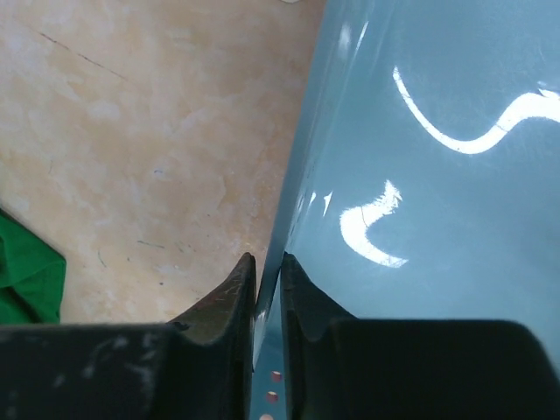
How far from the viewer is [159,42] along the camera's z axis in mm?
219

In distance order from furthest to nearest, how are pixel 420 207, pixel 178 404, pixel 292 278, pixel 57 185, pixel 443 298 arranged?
1. pixel 57 185
2. pixel 443 298
3. pixel 420 207
4. pixel 292 278
5. pixel 178 404

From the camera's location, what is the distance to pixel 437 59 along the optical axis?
183 mm

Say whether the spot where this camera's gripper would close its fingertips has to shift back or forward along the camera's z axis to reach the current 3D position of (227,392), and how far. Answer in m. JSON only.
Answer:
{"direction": "back", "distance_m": 0.090}

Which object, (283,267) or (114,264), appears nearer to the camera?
(283,267)

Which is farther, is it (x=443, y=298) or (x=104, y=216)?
(x=104, y=216)

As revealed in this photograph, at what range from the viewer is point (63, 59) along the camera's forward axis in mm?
236

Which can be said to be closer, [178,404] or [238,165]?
[178,404]

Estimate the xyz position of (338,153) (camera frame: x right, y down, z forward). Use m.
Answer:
(0.036, -0.037, 0.212)

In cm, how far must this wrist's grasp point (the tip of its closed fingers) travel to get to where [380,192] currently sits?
10.0

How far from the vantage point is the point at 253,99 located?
0.22 metres

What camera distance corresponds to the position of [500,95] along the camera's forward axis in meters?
0.18

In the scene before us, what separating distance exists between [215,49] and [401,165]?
136mm

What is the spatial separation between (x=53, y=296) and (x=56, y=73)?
0.21 meters

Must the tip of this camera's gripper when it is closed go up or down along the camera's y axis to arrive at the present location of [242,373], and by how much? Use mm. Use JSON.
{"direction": "down", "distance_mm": 18}

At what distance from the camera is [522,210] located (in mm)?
202

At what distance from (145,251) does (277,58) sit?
0.19 metres

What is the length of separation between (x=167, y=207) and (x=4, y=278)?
0.565 feet

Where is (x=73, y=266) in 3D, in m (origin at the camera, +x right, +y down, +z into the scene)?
(-0.190, 0.049, 0.313)

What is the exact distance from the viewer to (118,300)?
32.0cm

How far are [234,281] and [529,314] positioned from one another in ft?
0.72

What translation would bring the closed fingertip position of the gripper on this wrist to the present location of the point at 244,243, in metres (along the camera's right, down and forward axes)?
(-0.024, 0.004, 0.119)

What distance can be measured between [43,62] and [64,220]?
12.6cm

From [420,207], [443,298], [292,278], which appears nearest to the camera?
[292,278]

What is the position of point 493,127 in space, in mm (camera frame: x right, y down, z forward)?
(119, -48, 189)

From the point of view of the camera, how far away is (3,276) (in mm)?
302

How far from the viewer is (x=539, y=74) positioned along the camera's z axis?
176 mm
